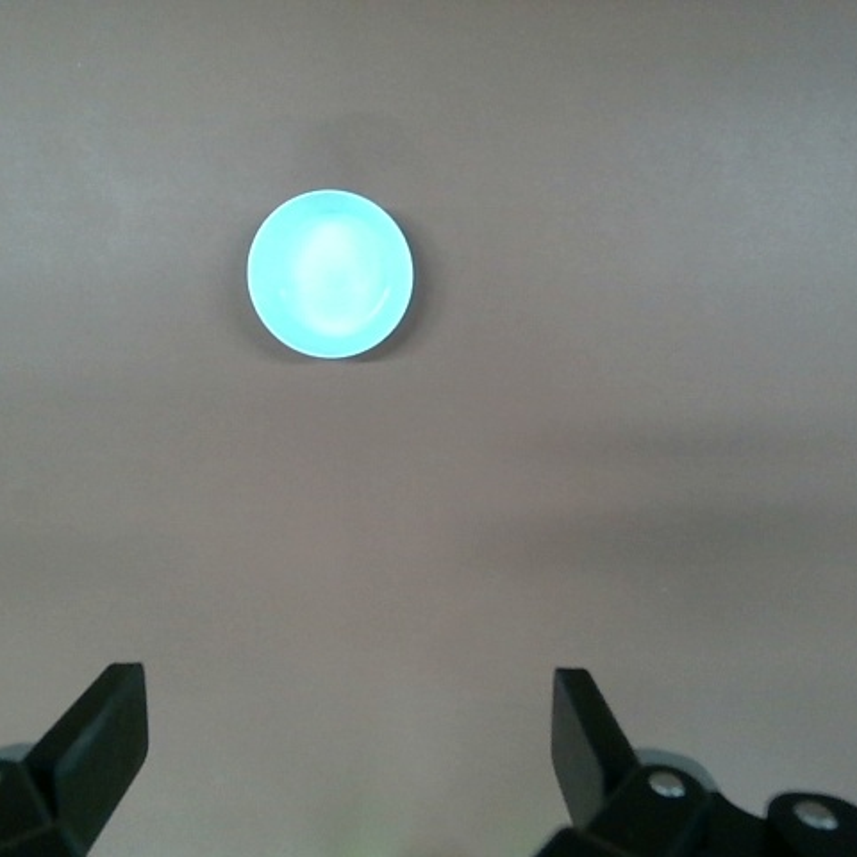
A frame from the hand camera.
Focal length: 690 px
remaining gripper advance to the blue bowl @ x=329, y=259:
39.2cm
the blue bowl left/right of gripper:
left
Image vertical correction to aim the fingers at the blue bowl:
up
